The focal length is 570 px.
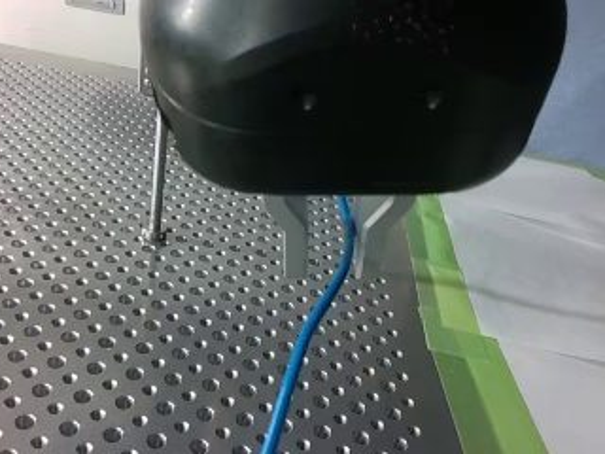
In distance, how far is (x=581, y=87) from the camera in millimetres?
978

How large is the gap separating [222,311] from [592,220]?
49.0 cm

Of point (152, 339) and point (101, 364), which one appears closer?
point (101, 364)

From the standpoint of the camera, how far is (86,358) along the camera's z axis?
0.298 m

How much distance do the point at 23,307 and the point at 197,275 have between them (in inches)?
4.34

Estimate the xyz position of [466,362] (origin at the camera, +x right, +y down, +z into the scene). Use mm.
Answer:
(103, 86, 364)

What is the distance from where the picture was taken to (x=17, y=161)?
18.54 inches

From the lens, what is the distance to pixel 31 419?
261 mm

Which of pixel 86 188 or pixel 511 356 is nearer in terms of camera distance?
pixel 511 356

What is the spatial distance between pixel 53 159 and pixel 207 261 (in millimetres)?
183

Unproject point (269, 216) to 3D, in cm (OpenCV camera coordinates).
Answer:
(-2.7, -0.9, 47.6)

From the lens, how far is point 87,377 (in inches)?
11.30

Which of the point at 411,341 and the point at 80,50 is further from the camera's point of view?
the point at 80,50

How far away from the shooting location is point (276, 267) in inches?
16.23

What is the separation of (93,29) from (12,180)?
0.823 metres

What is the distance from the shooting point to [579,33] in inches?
41.67

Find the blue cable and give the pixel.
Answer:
(309,335)

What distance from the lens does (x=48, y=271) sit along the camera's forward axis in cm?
35.4
